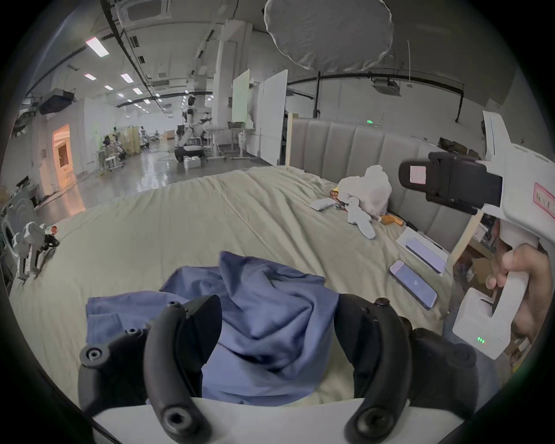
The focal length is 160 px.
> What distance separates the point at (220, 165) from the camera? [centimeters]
301.9 cm
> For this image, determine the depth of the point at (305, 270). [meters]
0.349 m
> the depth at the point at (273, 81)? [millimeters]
2223 mm
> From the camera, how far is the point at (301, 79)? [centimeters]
606.2 cm
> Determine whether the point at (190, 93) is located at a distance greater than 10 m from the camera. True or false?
false
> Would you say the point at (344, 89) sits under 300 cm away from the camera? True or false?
false
